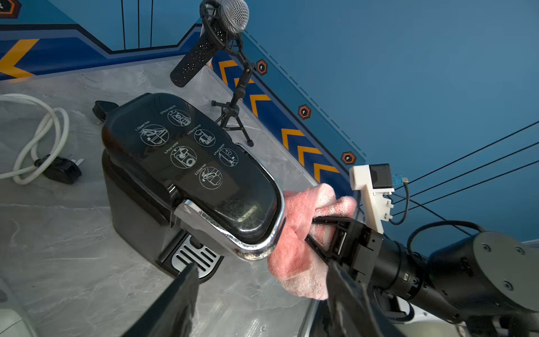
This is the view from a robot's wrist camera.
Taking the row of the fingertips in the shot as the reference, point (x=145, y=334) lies below it.
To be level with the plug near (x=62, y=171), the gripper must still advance 19.3 centimeters.
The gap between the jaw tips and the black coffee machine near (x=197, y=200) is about 9.5 centimeters.
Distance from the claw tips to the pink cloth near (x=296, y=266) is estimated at 17.9 centimeters.
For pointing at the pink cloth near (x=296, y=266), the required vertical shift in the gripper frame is down.
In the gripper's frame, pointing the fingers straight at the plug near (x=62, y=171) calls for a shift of 30.9 centimeters left and 5.1 centimeters down.
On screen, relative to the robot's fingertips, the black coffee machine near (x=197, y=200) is higher.
